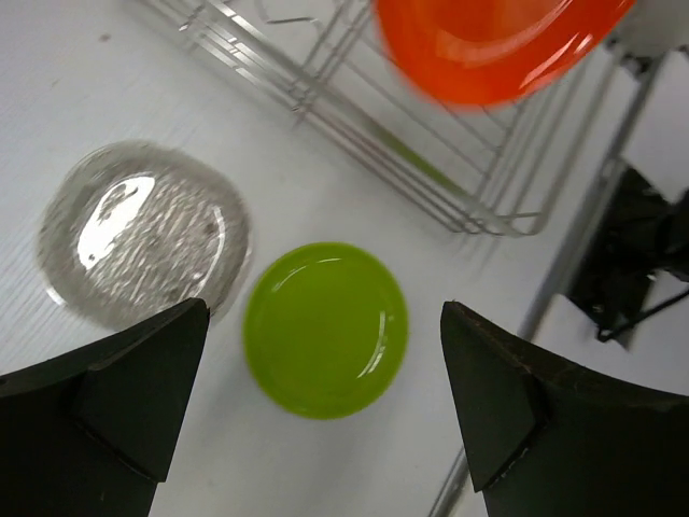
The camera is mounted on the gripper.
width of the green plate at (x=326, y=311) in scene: 14.9 cm.
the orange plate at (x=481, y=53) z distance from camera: 21.3 cm.
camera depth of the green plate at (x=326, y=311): 37.9 cm.
